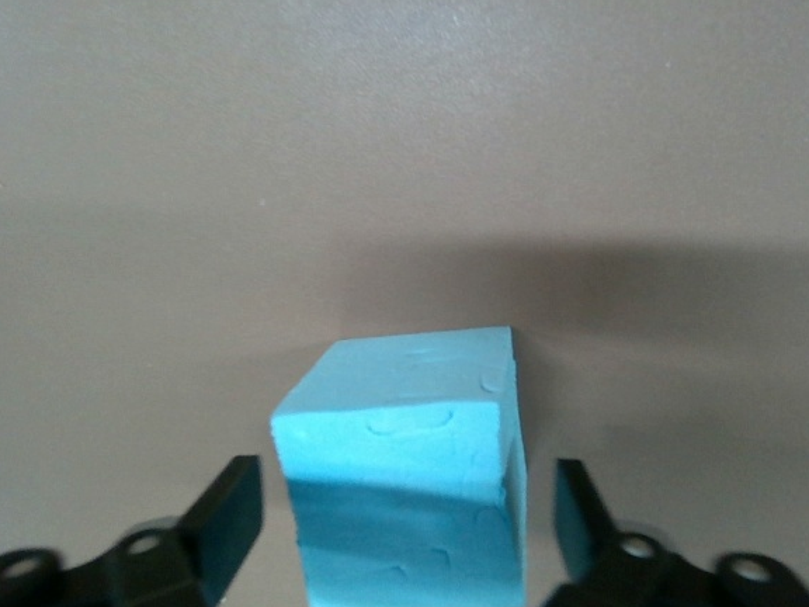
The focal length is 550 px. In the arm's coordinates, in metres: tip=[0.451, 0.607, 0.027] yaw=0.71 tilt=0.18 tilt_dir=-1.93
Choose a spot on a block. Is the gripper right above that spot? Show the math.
Block: pixel (396, 436)
Going straight down, the gripper lands at: (412, 475)
Gap right in the picture ~ 0.003 m
Gap up in the picture ~ 0.026 m
Picture right, in the arm's axes = (cos(yaw), sin(yaw)) = (cos(0.71), sin(0.71)) = (0.758, 0.652)
Picture up, in the arm's axes = (-sin(yaw), cos(yaw)) = (-0.652, 0.758)
Move = gap right * picture right + gap up * picture up = 0.003 * (0.758, 0.652) + 0.026 * (-0.652, 0.758) = (-0.015, 0.022) m
Target = tip + move = (0.451, 0.607) + (-0.015, 0.022) = (0.436, 0.629) m
Length of the move = sqrt((-0.015)**2 + 0.022**2) = 0.027 m
Lined up (within 0.02 m)? 0.027 >= 0.02, so no
